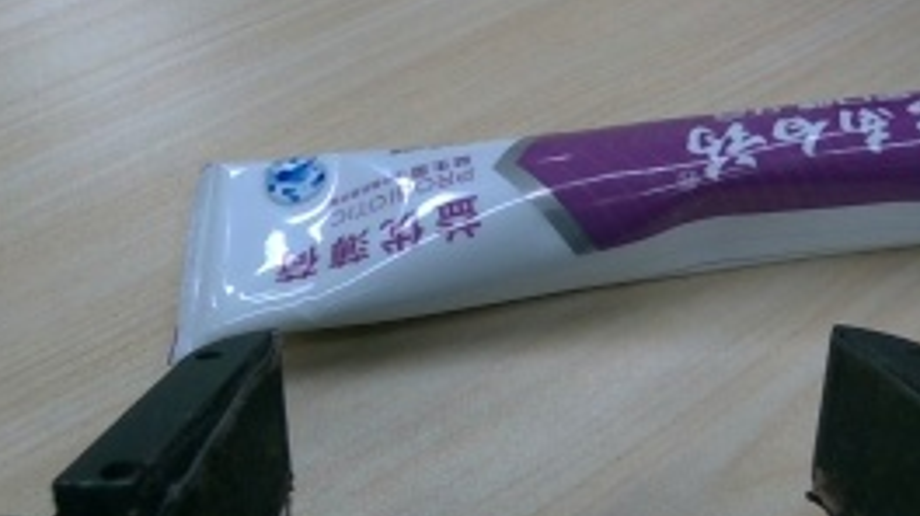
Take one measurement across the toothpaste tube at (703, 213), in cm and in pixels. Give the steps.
True span ≈ 2.8 cm
Edge pixels: (690, 121), (711, 266)
Span in pixels = √((711 - 690)² + (266 - 121)²) = 147 px
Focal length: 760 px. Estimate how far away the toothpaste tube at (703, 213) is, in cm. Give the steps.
Depth = focal length × true span / span in pixels = 760 × 2.8 / 147 = 14.5 cm
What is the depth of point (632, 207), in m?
0.13
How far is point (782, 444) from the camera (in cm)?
13.6
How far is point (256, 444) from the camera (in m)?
0.09
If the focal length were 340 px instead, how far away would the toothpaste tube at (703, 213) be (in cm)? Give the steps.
Depth = focal length × true span / span in pixels = 340 × 2.8 / 147 = 6.5 cm
